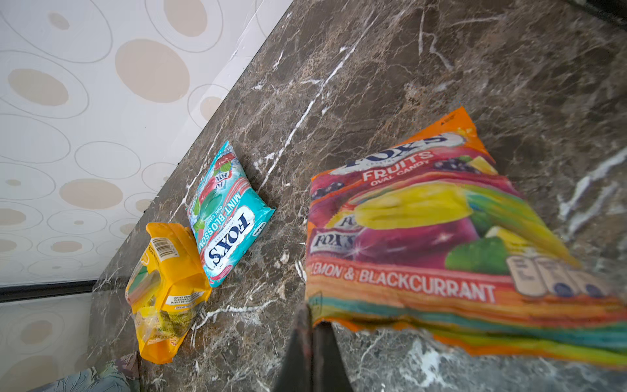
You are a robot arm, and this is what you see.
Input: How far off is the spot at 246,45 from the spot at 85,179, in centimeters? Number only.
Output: 44.4
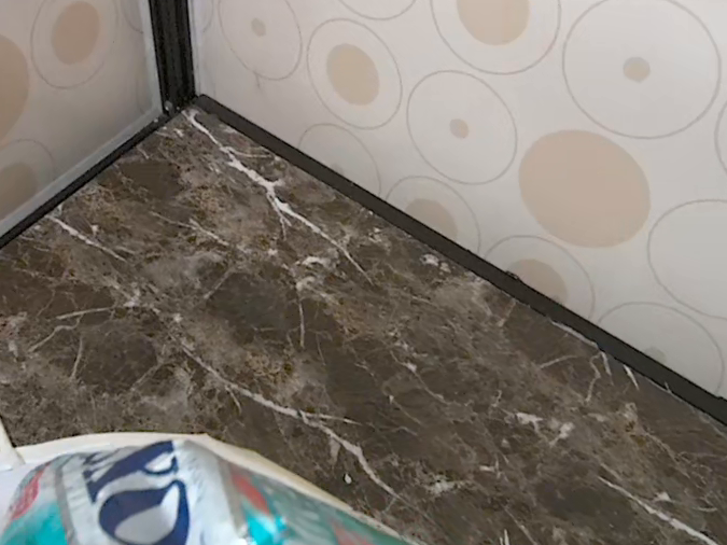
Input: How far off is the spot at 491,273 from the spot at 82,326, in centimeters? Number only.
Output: 36.7
